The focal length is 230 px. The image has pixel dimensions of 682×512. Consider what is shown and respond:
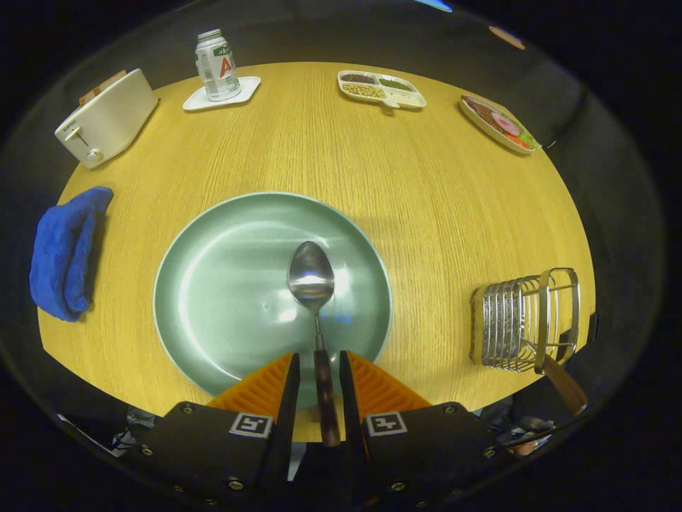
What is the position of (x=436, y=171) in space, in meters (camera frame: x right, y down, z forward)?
(0.124, -0.124, 0.255)

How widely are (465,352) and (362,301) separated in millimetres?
130

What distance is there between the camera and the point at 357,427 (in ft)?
0.216

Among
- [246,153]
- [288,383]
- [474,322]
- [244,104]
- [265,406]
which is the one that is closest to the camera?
[265,406]

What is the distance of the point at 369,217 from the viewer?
0.216m

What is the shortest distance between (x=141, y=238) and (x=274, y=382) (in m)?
0.214

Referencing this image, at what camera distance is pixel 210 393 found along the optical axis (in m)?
0.119

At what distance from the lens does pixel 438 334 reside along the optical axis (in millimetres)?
188

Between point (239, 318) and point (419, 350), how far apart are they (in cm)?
15.9

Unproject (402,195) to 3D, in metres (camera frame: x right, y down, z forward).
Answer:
(0.066, -0.073, 0.232)

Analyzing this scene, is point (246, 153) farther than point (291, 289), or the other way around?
point (246, 153)

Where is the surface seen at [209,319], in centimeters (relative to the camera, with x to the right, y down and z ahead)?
(-10.6, 5.9, 15.7)

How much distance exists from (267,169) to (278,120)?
0.364 ft

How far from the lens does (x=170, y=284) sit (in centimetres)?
14.9

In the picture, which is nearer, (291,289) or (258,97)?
(291,289)

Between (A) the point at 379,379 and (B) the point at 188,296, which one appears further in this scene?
(B) the point at 188,296

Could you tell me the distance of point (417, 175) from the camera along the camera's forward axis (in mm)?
247

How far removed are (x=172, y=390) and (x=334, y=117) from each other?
16.57 inches

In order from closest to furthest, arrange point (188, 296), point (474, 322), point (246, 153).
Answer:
point (188, 296) → point (474, 322) → point (246, 153)

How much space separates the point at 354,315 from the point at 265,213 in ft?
0.395

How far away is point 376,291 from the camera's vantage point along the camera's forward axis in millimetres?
175

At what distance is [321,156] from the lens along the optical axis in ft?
0.775

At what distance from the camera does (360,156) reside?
244mm
